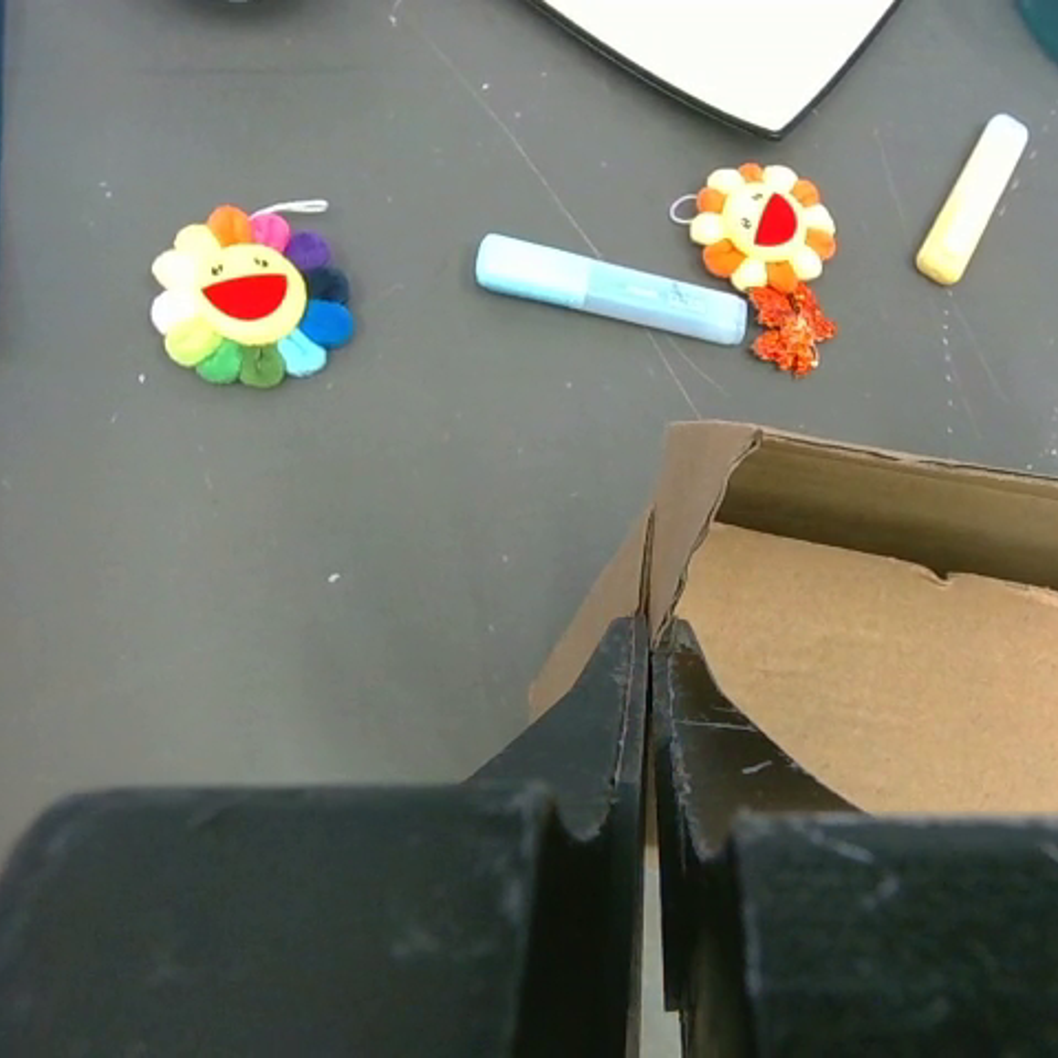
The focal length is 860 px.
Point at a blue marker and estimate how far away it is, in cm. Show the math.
Location: (519, 270)
Edges: (476, 258), (746, 325)
Size in the image = sqrt((746 - 476)**2 + (325 - 258)**2) = 278 px
Actual size ~ 11.9 cm
Depth = focal length * actual size / size in the image = 860 * 11.9 / 278 = 36.8 cm
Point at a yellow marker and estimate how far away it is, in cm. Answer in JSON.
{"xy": [959, 225], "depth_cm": 42.6}
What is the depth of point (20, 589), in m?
0.293
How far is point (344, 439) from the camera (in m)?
0.336
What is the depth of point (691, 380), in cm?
37.9
